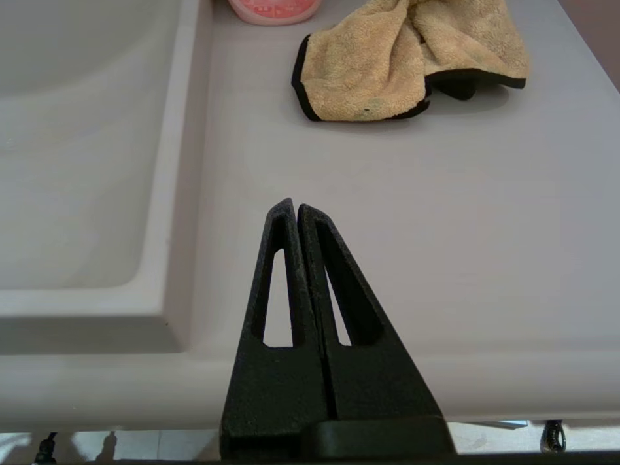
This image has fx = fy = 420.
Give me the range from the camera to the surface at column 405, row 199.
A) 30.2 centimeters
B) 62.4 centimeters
A
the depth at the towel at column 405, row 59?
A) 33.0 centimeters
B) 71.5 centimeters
A
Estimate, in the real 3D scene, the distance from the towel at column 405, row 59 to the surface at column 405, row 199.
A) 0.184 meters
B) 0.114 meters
B
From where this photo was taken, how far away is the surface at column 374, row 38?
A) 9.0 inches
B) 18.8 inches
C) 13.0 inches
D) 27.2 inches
C
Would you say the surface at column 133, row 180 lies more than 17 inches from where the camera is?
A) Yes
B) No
B
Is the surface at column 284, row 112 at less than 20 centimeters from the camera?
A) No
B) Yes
A
